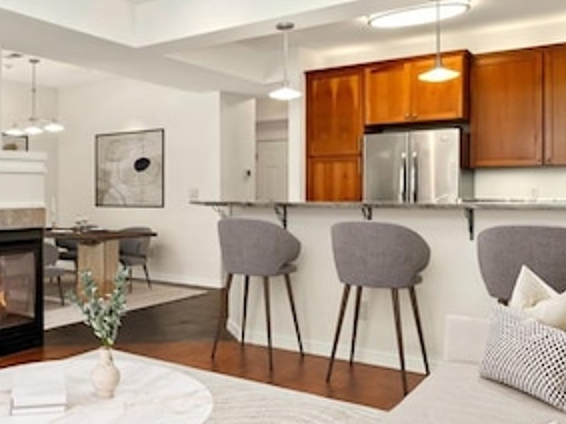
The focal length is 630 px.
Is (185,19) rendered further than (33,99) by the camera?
No

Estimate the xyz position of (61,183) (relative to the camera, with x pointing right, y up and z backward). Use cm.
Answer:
(-332, 43, -895)

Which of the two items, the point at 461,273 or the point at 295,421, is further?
the point at 461,273

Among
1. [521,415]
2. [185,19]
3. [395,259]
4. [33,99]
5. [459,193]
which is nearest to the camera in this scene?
[521,415]

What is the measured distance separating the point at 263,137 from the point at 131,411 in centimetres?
724

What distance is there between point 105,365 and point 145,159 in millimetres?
6062

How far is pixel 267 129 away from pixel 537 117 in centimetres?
396

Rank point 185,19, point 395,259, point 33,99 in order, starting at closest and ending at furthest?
point 395,259 < point 185,19 < point 33,99

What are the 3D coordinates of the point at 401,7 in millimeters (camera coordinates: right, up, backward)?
(739, 1352, -4334)

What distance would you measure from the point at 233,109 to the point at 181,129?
2.32 feet

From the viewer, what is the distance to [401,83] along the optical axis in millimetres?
6400

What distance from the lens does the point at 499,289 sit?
3652mm

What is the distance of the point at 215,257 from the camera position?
775 cm

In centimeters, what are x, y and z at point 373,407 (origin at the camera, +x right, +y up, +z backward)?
(45, -105, -363)

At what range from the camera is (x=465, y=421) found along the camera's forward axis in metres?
2.22

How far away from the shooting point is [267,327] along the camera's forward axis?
4.74 metres

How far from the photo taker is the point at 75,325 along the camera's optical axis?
524 centimetres

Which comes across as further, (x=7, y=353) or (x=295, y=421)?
(x=7, y=353)

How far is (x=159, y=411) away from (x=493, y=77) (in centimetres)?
503

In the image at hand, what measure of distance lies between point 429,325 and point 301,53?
3.54 m

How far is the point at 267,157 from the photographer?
932 cm

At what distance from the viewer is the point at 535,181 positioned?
21.0ft

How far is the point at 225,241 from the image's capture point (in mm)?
4320
